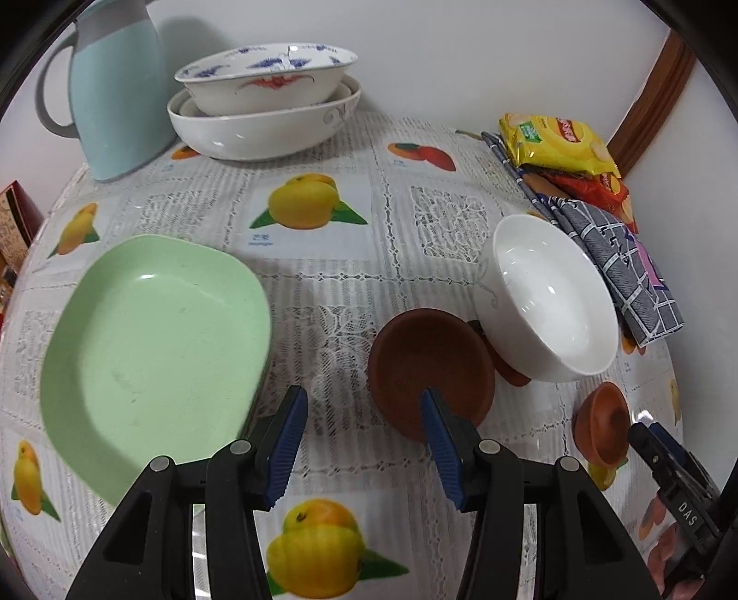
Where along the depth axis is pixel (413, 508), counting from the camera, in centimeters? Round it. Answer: 13 centimeters
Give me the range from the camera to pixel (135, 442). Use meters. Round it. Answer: 0.10 meters
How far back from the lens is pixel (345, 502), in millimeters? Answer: 127 millimeters
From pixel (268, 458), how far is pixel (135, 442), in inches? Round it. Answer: 4 inches
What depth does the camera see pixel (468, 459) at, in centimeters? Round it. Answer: 7 centimeters
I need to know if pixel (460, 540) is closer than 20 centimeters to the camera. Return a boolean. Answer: True
